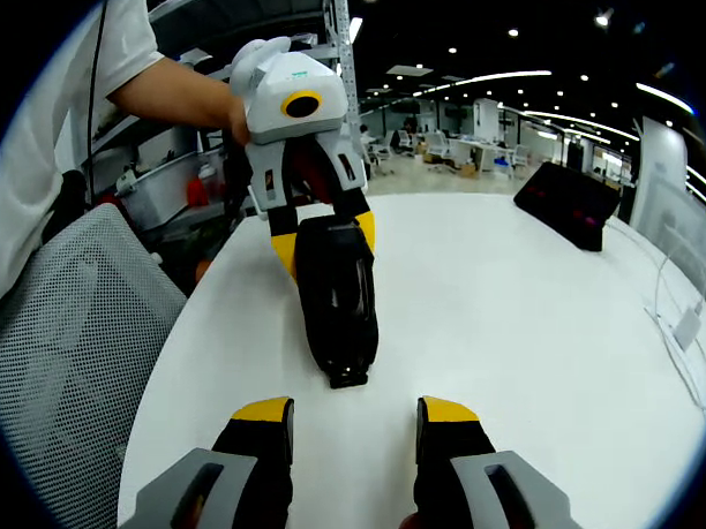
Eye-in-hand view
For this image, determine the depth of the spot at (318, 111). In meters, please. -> 0.147 m, roughly.
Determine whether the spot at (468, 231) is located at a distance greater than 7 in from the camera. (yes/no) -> yes
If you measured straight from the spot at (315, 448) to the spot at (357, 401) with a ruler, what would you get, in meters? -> Somewhere around 0.041 m.
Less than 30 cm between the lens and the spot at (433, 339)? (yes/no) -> yes
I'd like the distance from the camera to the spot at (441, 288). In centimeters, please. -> 22.3 cm or so.
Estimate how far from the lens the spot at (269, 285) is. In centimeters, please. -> 26.1 cm, roughly.
